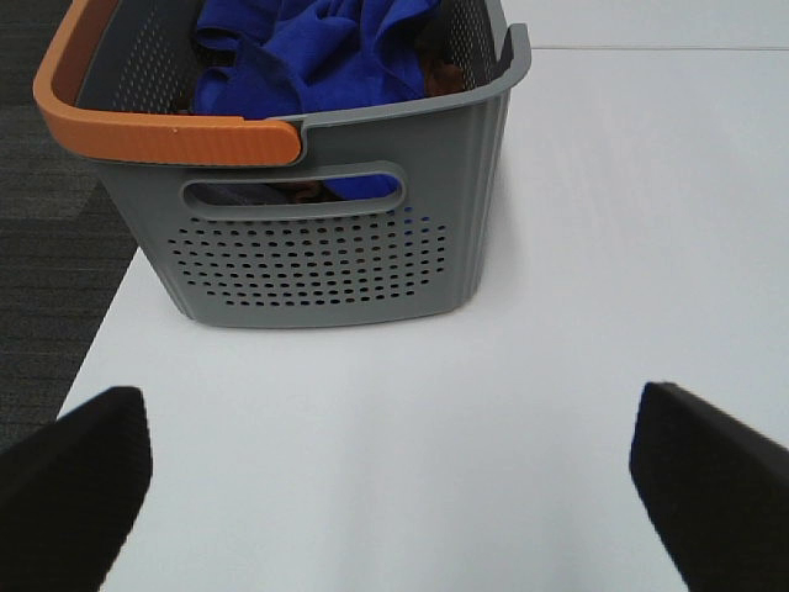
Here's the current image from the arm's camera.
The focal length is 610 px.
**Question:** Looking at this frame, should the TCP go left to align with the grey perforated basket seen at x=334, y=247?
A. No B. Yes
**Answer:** B. Yes

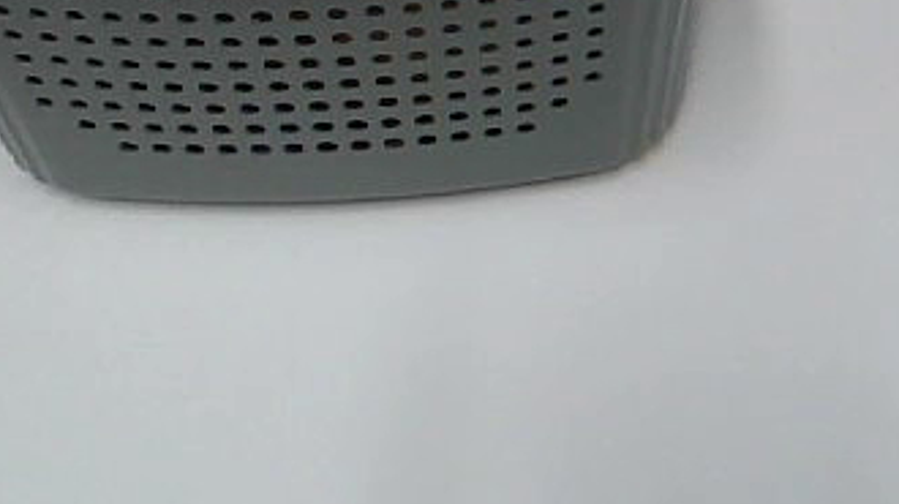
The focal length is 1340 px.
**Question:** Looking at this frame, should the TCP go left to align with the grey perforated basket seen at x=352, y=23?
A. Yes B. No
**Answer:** A. Yes

